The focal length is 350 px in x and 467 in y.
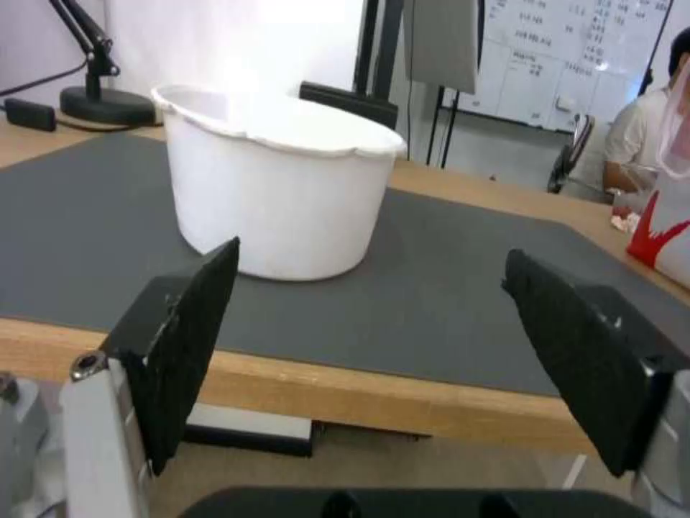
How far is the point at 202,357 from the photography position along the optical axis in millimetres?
101

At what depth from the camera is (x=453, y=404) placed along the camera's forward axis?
0.254m

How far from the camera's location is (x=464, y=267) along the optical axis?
0.405 m

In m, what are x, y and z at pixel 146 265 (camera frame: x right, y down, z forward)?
(-0.164, 0.003, 0.287)

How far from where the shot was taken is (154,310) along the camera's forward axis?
0.087m

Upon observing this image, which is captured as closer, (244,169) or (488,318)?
(244,169)

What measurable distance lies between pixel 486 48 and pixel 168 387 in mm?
3059

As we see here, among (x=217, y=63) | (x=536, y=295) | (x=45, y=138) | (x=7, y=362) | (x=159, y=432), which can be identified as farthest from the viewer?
(x=217, y=63)

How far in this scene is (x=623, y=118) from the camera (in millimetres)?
1847

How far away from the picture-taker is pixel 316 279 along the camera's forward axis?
0.326 metres

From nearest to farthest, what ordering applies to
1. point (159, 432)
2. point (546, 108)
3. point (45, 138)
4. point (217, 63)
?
1. point (159, 432)
2. point (45, 138)
3. point (217, 63)
4. point (546, 108)

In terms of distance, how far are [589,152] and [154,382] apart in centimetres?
253.4

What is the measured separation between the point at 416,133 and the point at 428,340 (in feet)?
9.299

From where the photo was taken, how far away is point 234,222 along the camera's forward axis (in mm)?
277

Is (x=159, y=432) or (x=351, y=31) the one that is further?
(x=351, y=31)

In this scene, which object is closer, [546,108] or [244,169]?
[244,169]

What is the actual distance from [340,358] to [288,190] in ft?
0.337

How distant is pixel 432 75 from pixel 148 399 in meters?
2.027

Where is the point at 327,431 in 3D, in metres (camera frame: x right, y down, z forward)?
(-0.067, 0.479, 1.307)

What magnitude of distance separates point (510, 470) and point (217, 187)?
4.815 ft

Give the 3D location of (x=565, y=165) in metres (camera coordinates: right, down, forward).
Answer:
(1.375, -0.446, 2.164)

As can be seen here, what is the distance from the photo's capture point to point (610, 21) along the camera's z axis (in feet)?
8.532

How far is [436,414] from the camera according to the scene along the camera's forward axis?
0.257 m
